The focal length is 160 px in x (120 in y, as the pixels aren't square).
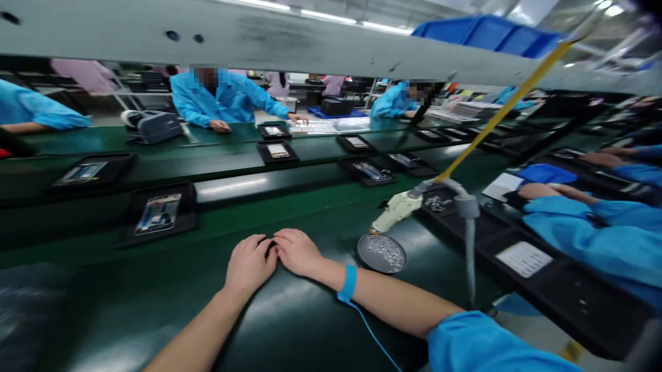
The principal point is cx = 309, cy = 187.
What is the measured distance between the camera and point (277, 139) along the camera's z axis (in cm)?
88.4

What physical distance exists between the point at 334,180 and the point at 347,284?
16.81 inches

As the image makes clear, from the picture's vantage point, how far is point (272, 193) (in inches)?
21.38

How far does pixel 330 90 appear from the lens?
3.846 metres

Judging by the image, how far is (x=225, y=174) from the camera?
24.96 inches

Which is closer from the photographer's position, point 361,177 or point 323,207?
point 323,207

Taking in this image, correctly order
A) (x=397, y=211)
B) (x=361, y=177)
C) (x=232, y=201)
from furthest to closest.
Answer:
(x=361, y=177), (x=232, y=201), (x=397, y=211)

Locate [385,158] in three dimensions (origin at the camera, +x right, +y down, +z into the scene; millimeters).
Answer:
(377, -191, 820)

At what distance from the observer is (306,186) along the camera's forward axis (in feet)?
1.943

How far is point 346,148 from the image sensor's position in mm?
887

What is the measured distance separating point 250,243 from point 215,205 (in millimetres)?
212

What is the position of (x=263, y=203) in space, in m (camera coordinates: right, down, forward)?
(-0.140, 0.066, 0.496)

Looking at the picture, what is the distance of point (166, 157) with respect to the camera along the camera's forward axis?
2.294ft

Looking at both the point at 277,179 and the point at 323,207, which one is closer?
the point at 323,207

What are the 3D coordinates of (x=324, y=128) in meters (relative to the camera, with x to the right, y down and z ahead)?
(0.096, -0.530, 1.116)

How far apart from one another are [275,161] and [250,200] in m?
0.302

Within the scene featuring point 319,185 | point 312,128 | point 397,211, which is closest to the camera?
point 397,211

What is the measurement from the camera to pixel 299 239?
362 millimetres

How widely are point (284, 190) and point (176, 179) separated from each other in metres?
0.388

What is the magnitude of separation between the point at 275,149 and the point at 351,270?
71.6 centimetres

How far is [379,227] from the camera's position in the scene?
1.172ft

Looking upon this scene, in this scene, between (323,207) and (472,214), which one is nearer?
(472,214)

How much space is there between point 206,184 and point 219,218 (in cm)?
22.4
